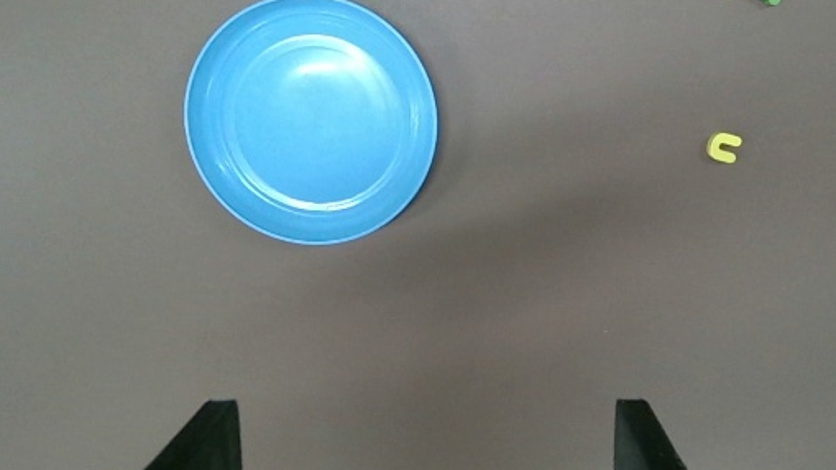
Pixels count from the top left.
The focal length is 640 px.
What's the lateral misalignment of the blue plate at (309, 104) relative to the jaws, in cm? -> Roughly 12.0 cm left.
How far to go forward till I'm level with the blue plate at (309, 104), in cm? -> 35.8 cm from the fingertips.
